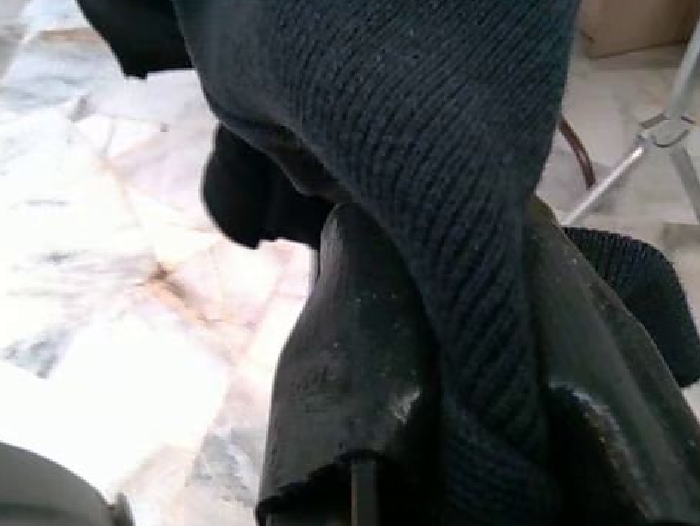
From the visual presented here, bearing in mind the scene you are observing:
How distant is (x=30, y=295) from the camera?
105.8cm

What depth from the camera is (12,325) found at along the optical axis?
3.342 ft

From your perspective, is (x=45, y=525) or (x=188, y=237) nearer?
(x=45, y=525)

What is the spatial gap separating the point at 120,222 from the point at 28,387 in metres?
0.353

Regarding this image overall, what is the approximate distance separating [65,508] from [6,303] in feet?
2.486

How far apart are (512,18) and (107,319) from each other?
1.056m

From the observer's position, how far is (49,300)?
104.9 centimetres

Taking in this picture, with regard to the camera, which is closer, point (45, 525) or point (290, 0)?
point (290, 0)

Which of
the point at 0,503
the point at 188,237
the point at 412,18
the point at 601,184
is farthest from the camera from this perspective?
the point at 188,237

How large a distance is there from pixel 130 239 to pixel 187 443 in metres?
0.439

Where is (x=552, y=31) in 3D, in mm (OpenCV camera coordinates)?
(21, -24, 60)

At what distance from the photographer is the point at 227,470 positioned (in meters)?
0.843

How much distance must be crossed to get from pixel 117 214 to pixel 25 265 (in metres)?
0.185

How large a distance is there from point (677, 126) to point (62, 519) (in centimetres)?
88.0

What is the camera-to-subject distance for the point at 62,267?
109.7 cm

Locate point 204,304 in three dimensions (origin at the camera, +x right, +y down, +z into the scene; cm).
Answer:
(-24.6, 7.1, 102.4)

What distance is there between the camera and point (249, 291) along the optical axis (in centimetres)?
103.7

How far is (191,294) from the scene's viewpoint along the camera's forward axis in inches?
41.02

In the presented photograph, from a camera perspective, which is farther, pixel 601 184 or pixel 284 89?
pixel 601 184

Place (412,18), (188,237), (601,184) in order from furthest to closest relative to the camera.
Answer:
(188,237)
(601,184)
(412,18)

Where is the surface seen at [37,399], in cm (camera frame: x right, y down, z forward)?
(-47.6, 20.8, 92.9)

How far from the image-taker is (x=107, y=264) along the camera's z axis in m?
1.095

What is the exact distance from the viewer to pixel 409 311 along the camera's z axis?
6.1 cm
